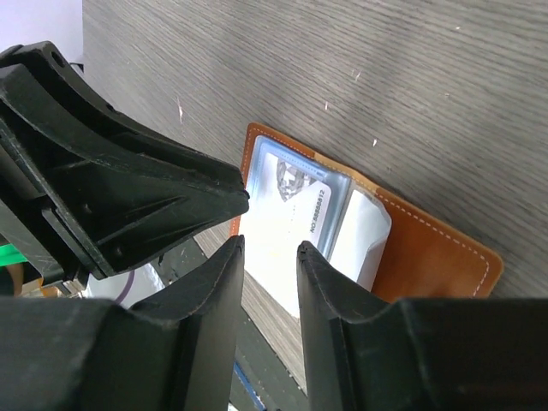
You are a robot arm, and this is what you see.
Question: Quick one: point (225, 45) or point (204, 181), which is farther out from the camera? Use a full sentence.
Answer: Of point (204, 181) and point (225, 45), the camera is farther from point (225, 45).

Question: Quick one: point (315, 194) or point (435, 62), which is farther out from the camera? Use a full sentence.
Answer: Of point (435, 62) and point (315, 194), the camera is farther from point (315, 194).

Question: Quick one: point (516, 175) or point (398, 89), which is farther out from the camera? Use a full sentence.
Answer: Of point (398, 89) and point (516, 175), the camera is farther from point (398, 89).

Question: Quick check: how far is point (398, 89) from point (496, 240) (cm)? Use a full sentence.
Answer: A string stretched from point (398, 89) to point (496, 240) would measure 7.2 cm.

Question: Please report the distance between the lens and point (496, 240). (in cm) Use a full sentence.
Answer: The estimated depth of point (496, 240) from the camera is 12.4 cm.

